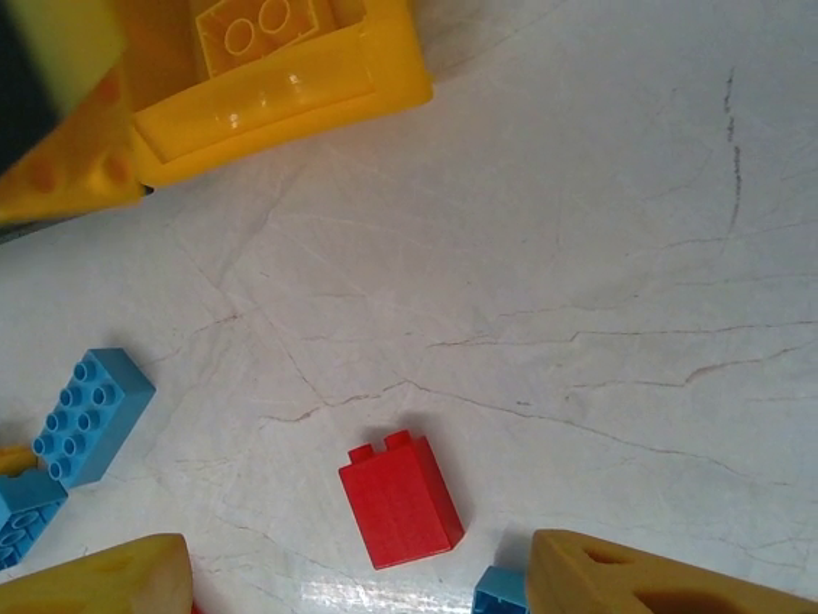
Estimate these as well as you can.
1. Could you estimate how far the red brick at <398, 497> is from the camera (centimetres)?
That's 19.7 cm.
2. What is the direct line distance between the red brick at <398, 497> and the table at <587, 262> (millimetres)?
The distance is about 100 mm.
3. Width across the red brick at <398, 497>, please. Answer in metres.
Best guess: 0.034 m.
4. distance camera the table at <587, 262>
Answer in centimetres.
Close to 18.2 cm.
